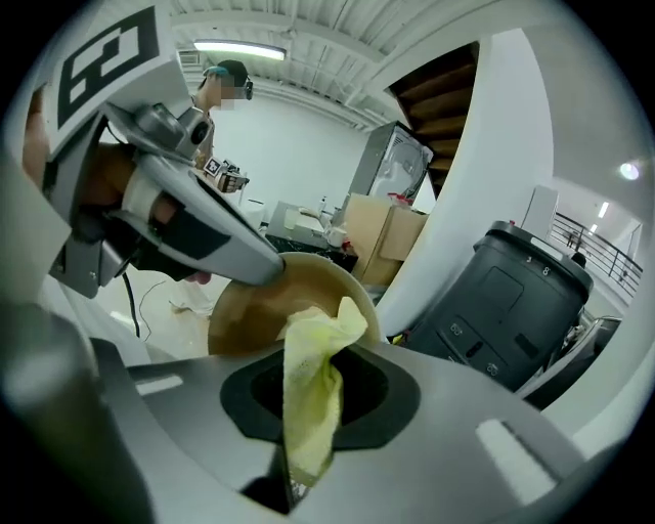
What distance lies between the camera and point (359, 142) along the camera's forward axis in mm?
2787

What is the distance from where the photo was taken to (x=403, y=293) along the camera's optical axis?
78.1cm

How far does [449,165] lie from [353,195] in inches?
70.78

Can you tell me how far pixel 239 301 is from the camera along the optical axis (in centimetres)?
10.8

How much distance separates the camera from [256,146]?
2.44 meters

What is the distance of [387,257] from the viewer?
0.75 m

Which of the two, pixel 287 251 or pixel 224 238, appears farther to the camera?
pixel 287 251

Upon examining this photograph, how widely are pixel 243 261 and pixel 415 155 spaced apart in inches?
72.31

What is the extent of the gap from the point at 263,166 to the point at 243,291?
3.33m

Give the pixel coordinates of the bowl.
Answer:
[251, 307]

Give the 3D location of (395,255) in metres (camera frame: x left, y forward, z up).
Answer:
(-0.361, 0.760, 0.017)

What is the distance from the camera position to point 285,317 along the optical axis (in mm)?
123

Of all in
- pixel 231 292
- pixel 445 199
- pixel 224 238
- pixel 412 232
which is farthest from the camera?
pixel 412 232

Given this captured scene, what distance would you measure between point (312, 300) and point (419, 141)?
188.7cm

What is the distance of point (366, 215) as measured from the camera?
2.856 feet

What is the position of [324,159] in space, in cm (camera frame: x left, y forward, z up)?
(2.3, 282.2, 202.9)

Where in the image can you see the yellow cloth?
[312,379]

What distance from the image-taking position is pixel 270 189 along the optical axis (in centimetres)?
286.5

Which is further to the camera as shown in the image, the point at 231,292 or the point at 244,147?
the point at 244,147
